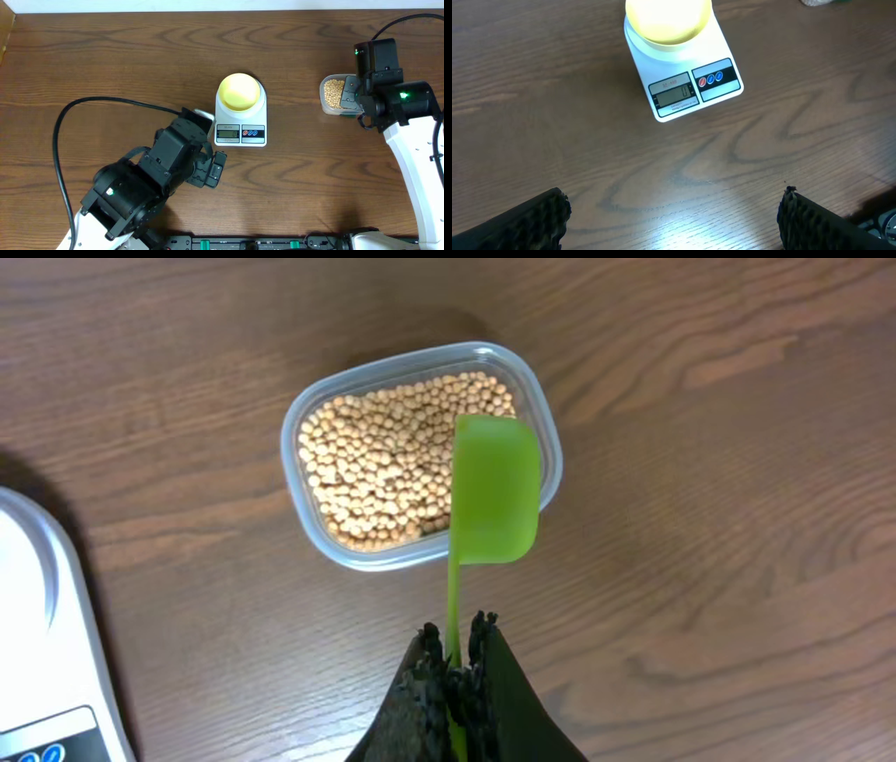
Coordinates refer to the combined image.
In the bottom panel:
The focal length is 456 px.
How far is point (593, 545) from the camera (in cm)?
34.8
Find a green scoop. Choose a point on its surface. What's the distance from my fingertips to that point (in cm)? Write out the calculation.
Where the fingertips would meet: at (442, 674), depth ~ 9.5 cm
Green scoop: at (493, 503), depth ~ 11.0 cm
Ahead = object depth - fingertip depth = 11.0 - 9.5 = 1.5 cm
Right of the fingertips ~ 1.2 cm
Down from the fingertips ~ -3.6 cm
Straight-line distance = sqrt(ahead**2 + right**2 + down**2) = sqrt(1.5**2 + 1.2**2 + (-3.6)**2) = 4.1 cm
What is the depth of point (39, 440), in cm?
30.5
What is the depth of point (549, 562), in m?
0.342
